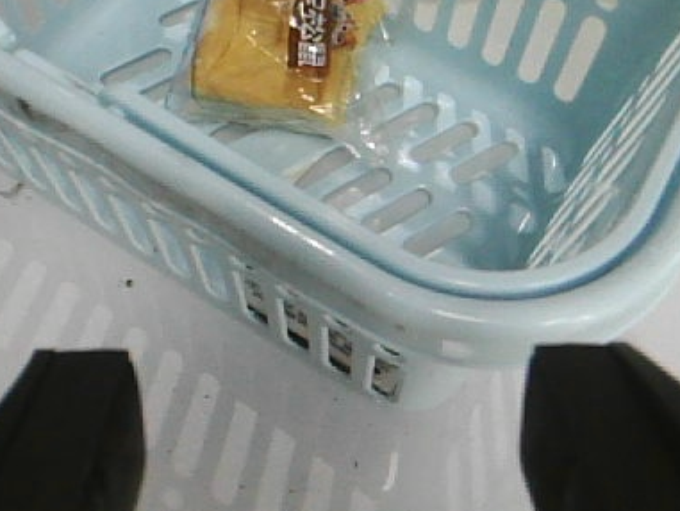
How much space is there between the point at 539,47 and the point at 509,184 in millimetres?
66

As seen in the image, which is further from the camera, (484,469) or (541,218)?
(541,218)

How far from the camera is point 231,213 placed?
20.6 centimetres

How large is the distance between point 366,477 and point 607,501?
0.930 feet

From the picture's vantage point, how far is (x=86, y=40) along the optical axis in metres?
0.44

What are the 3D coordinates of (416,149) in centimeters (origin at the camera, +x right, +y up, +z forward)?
(3.7, 5.2, 42.6)

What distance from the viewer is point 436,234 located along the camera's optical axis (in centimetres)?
40.5

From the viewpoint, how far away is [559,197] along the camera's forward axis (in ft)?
1.35

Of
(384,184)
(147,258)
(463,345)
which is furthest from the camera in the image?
(384,184)

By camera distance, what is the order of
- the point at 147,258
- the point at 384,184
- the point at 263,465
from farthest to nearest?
the point at 384,184 > the point at 147,258 > the point at 263,465

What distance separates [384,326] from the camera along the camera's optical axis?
20.2cm

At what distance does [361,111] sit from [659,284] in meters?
0.25

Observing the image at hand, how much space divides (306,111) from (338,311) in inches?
7.60

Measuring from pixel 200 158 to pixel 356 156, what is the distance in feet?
0.71

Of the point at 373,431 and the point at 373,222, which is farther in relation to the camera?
the point at 373,222

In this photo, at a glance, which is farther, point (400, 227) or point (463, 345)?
point (400, 227)

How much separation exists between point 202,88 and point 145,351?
0.12 m

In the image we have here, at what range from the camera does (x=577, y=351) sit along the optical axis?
11.5 cm

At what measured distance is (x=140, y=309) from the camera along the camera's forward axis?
390mm

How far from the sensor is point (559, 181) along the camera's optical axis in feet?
1.38

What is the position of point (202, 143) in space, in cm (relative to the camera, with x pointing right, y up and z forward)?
(-3.4, 2.7, 21.2)

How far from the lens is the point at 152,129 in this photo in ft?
0.71

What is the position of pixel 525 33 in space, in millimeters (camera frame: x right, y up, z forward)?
(85, 101, 398)
